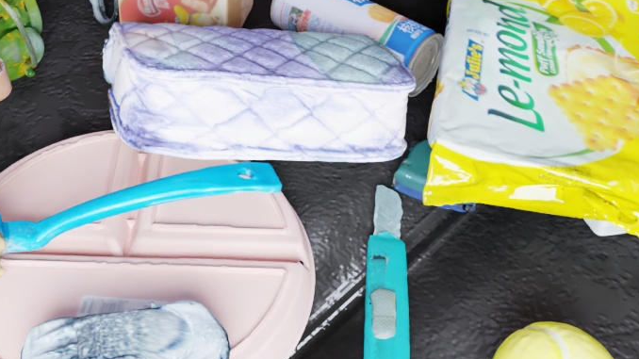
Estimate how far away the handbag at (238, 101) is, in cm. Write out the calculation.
Edge pixels: (103, 71), (415, 89)
True size ≈ 20.7 cm
Size in pixels = √((415 − 103)² + (89 − 71)²) = 313 px
Focal length ≈ 860 px
Distance from the camera = focal length × true size / size in pixels = 860 × 20.7 / 313 = 56.9 cm
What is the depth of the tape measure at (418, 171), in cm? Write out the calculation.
Edge pixels: (417, 143), (469, 212)
True size ≈ 5.8 cm
Size in pixels = √((469 − 417)² + (212 − 143)²) = 86 px
Distance from the camera = focal length × true size / size in pixels = 860 × 5.8 / 86 = 58.0 cm
